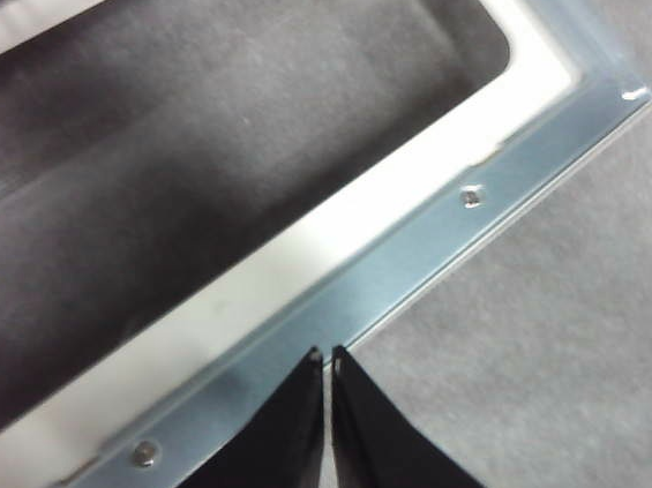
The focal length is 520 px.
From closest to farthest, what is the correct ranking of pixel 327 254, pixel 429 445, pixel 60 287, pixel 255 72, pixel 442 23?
pixel 429 445, pixel 327 254, pixel 60 287, pixel 255 72, pixel 442 23

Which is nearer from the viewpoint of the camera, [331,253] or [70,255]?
[331,253]

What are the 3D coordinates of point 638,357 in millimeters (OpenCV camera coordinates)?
(130, 47, 219)

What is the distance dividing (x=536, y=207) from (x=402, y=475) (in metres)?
0.175

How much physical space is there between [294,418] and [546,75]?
0.520 ft

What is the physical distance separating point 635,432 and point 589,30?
159 millimetres

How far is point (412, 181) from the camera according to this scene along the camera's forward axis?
0.170 metres

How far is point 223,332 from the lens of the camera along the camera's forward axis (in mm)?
148

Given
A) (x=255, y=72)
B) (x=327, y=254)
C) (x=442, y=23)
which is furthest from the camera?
(x=442, y=23)

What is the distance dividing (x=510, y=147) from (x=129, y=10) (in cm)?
15.1

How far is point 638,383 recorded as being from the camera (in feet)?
0.712

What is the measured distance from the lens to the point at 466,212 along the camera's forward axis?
0.558 feet

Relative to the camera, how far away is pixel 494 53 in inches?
9.05

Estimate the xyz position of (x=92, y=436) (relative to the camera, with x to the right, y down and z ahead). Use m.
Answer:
(-0.060, 0.050, 0.136)

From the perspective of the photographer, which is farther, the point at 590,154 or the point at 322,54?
the point at 322,54

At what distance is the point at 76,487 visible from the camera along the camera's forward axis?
0.436 feet

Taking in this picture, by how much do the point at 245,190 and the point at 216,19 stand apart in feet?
0.233

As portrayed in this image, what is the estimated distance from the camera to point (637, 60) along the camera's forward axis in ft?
0.805

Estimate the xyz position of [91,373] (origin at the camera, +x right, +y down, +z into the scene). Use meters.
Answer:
(-0.062, 0.034, 0.140)

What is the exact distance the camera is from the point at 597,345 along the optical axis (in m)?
0.216

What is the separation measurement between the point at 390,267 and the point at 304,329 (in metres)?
0.033

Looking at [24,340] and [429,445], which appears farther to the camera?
[24,340]

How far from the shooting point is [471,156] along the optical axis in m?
0.176
